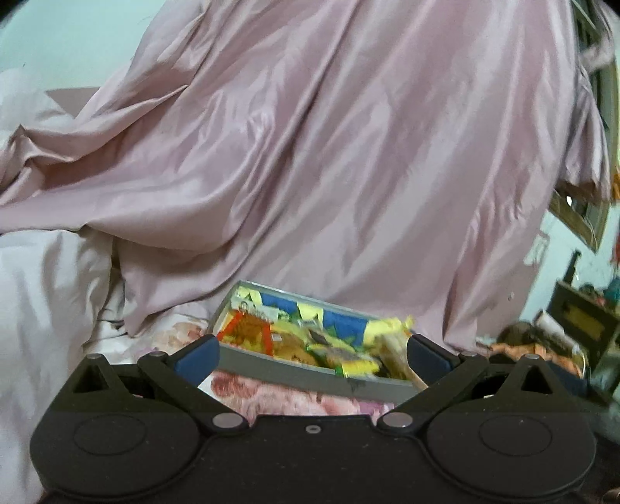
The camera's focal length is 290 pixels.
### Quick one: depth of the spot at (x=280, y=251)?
565 mm

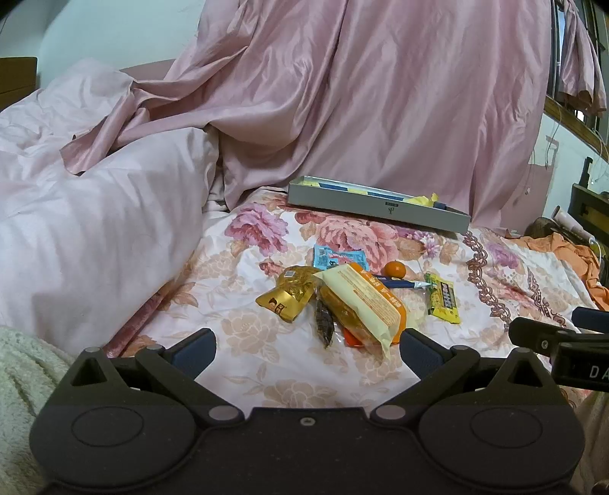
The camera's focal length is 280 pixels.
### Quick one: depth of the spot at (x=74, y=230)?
175 mm

